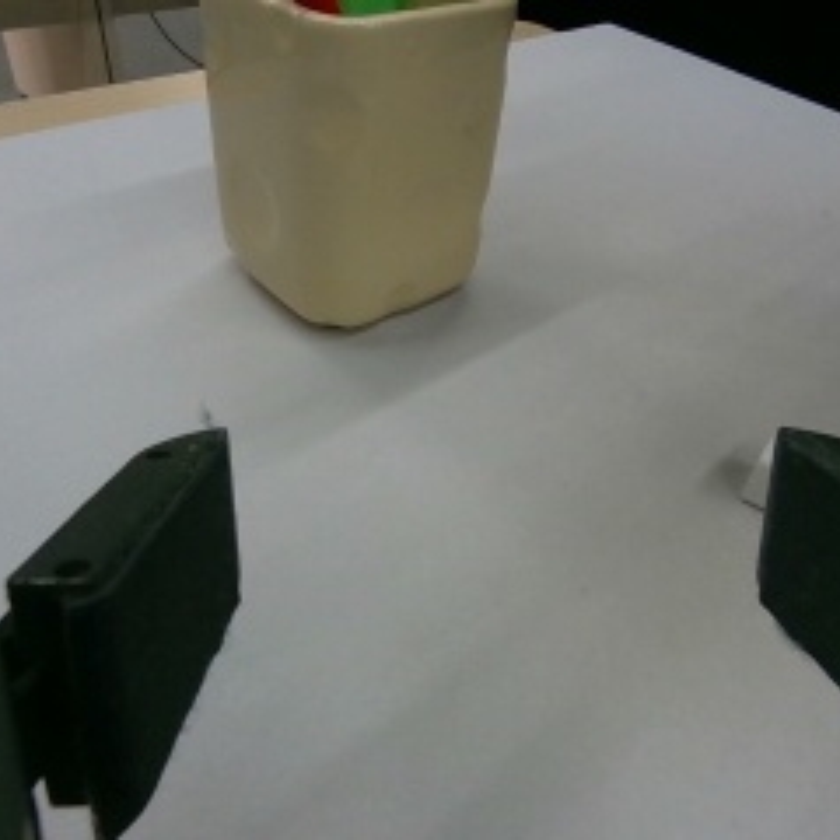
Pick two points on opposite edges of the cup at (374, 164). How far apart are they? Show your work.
Physical size ≈ 9.9 cm
Endpoints: (215, 164), (491, 164)
Apparent size = 491 − 215 = 276 px
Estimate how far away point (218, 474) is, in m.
0.089
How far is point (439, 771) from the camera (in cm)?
17.2
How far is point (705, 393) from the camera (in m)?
0.284
